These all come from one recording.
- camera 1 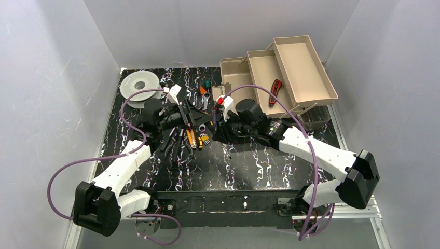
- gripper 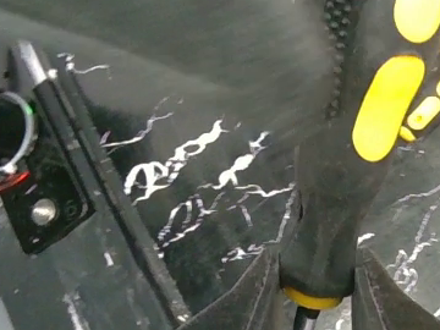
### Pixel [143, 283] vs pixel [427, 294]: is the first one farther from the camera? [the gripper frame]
Yes.

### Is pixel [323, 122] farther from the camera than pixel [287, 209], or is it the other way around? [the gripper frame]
Pixel [287, 209].

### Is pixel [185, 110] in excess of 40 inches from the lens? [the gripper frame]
No.

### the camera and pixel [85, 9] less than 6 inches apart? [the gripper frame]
Yes.

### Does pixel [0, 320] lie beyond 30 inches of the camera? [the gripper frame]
No.

